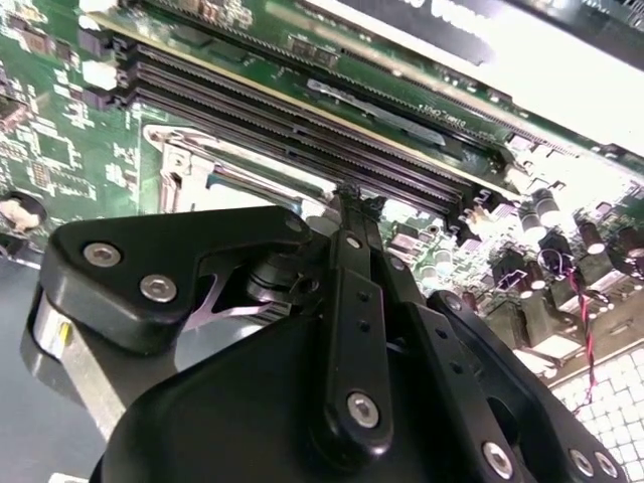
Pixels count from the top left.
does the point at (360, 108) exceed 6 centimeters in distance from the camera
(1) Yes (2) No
1
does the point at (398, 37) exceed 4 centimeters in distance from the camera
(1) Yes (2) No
1
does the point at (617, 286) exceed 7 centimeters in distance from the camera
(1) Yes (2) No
1
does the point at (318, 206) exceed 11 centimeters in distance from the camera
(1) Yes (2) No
1
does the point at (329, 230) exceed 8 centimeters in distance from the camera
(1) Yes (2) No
1
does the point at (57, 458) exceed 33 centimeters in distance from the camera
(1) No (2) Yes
1
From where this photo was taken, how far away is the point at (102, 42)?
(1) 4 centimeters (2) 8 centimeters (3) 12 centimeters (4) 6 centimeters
3
